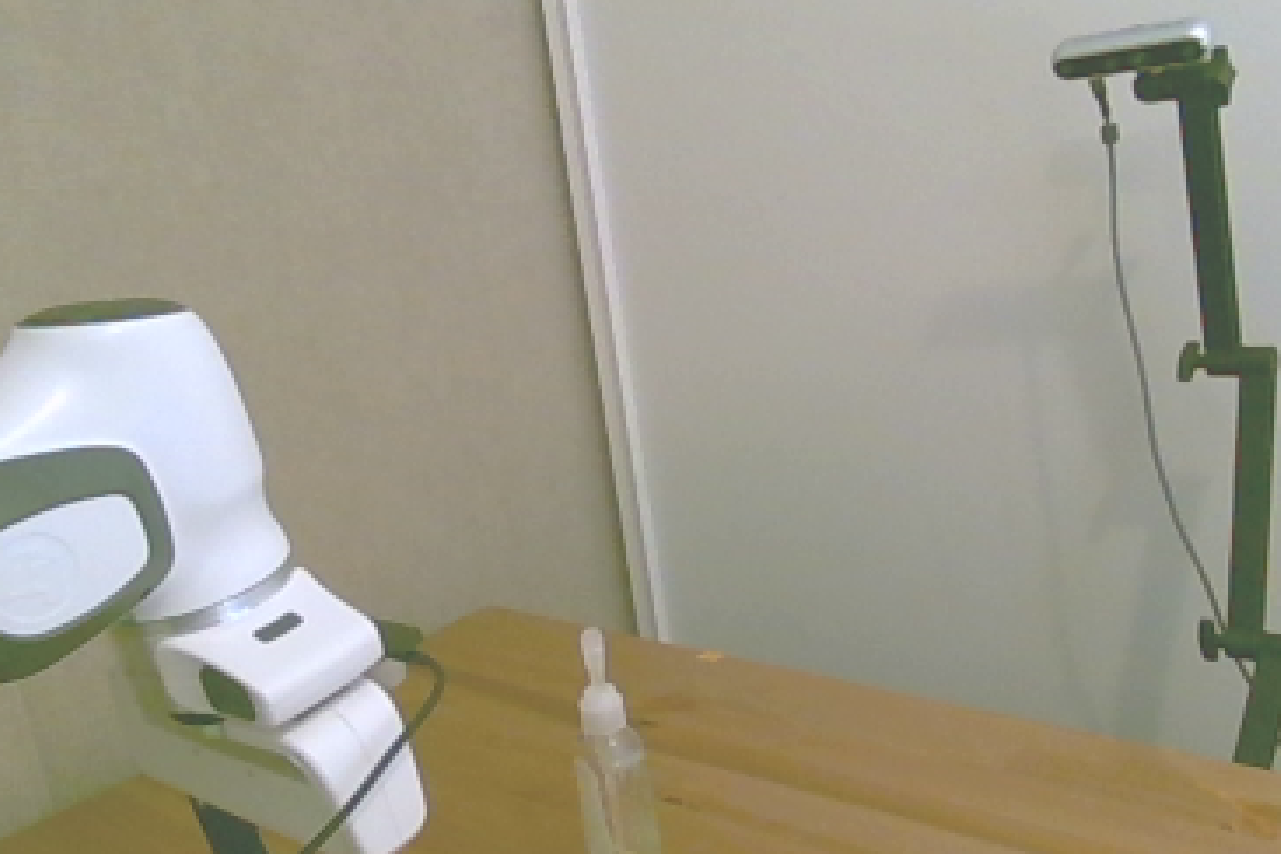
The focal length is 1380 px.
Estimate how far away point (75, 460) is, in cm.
53.7
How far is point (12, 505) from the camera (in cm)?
51.2
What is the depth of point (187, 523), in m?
0.584
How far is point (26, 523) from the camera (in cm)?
51.5
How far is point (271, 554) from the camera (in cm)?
61.9
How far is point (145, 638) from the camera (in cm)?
60.0
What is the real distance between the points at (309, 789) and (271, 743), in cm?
3.0
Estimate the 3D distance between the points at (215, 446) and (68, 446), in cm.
6.3
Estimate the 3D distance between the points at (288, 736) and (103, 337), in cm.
18.2
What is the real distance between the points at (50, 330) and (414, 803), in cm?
25.3
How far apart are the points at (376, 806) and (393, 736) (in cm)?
3.0
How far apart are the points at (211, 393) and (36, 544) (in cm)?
10.1
